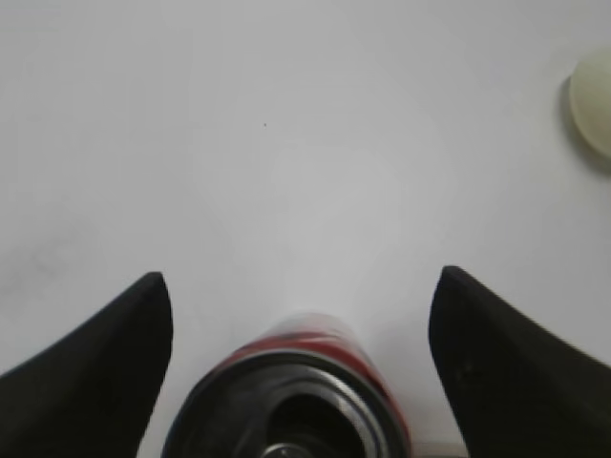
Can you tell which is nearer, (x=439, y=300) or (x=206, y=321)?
(x=439, y=300)

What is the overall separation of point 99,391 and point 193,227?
185 millimetres

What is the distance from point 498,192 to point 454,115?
47mm

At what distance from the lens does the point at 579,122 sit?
23.7cm

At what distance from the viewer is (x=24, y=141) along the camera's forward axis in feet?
0.935

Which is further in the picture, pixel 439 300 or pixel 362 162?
pixel 362 162

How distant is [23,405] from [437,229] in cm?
21.1

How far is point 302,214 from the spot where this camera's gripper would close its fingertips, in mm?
138

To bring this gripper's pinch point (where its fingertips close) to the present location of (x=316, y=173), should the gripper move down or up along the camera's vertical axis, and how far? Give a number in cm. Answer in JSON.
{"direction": "up", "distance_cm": 4.7}

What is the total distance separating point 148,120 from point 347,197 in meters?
0.126

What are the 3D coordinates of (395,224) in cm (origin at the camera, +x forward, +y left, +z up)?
(24.9, -4.7, -0.7)

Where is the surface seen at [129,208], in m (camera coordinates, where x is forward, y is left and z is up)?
(0.270, 0.102, 0.002)

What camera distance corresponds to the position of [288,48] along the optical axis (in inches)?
10.78

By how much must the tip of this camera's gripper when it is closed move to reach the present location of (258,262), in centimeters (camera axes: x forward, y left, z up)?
(13.3, 2.6, -0.2)

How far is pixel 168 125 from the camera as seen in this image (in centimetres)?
27.5

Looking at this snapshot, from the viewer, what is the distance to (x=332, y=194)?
256 millimetres

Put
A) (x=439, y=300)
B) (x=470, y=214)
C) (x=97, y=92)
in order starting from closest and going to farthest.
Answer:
(x=439, y=300) < (x=470, y=214) < (x=97, y=92)

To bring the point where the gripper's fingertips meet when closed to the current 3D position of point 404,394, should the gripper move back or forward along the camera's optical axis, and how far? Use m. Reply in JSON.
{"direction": "forward", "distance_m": 0.112}

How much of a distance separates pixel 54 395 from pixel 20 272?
239mm

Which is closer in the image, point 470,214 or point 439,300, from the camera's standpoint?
point 439,300

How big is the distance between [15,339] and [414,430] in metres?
0.222

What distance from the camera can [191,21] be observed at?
0.284m

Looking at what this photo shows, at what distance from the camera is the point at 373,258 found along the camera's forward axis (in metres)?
0.248

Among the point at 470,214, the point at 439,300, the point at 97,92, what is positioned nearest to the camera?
the point at 439,300

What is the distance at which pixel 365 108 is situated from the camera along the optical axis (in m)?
0.263

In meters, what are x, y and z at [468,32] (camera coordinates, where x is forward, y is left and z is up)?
(0.263, -0.089, 0.100)

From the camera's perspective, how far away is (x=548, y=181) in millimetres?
244
